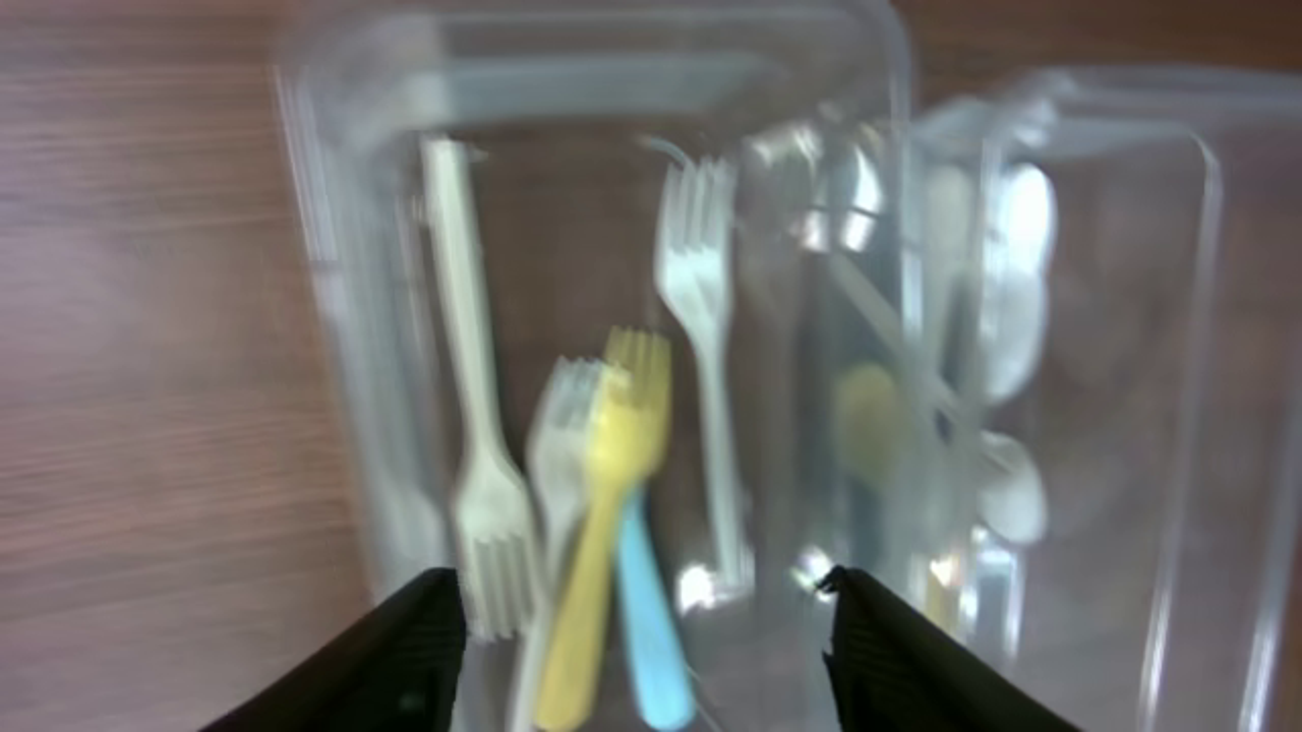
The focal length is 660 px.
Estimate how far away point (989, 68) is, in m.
0.268
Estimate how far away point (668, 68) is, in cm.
23.2
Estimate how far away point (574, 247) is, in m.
0.233
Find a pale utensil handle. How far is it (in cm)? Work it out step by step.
Pixel: (450, 200)
Edge pixels: (439, 139), (486, 444)
Span in the image = sqrt((486 - 439)^2 + (444 - 139)^2) = 309 px
Physical span: about 10.5 cm
Depth = focal length * physical span / span in the image = 660 * 10.5 / 309 = 22.4 cm
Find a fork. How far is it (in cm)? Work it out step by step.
Pixel: (495, 515)
Edge pixels: (454, 142), (506, 635)
Span in the image = sqrt((506 - 454)^2 + (635 - 142)^2) = 496 px
Physical span: about 18.0 cm
Depth = focal length * physical span / span in the image = 660 * 18.0 / 496 = 24.0 cm
